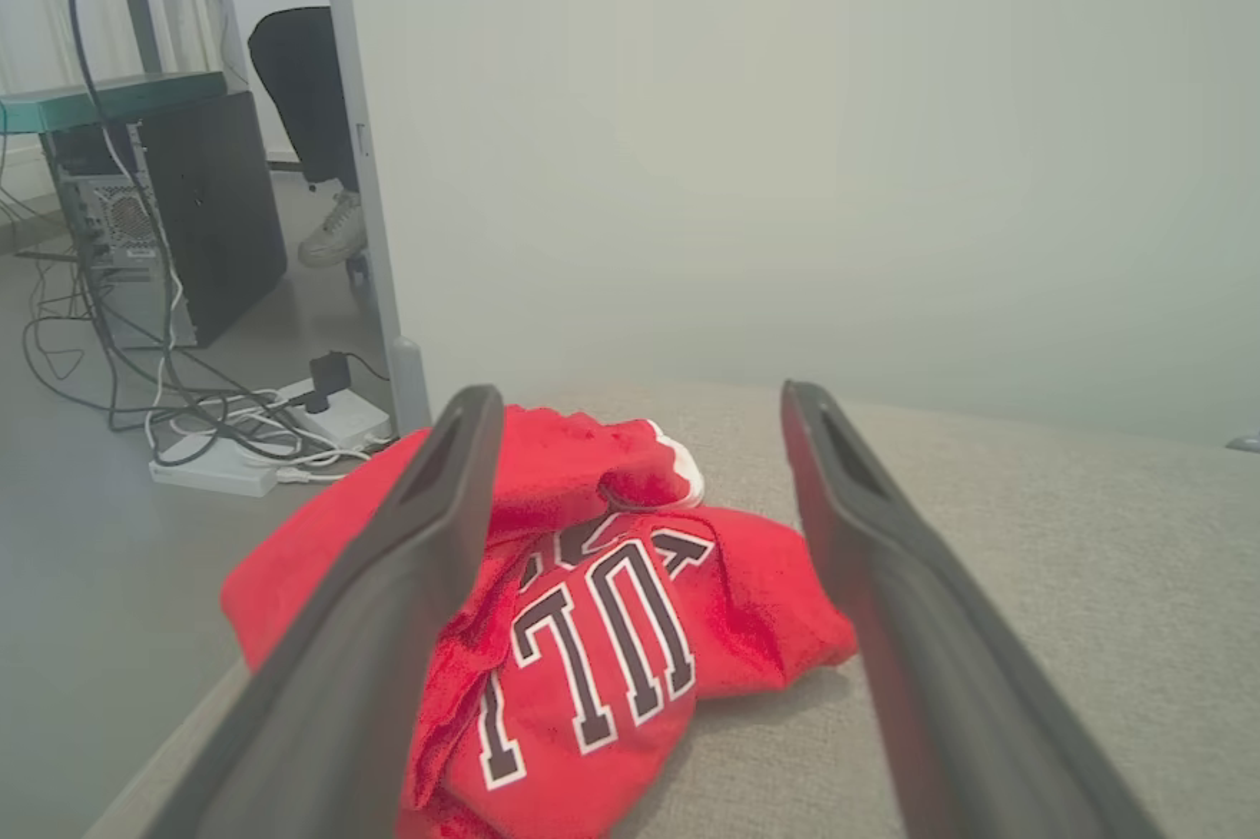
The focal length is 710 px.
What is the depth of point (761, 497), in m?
0.386
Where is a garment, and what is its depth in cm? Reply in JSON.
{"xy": [292, 35], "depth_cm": 136.1}
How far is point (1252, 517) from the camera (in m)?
0.365
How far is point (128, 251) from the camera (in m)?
1.324
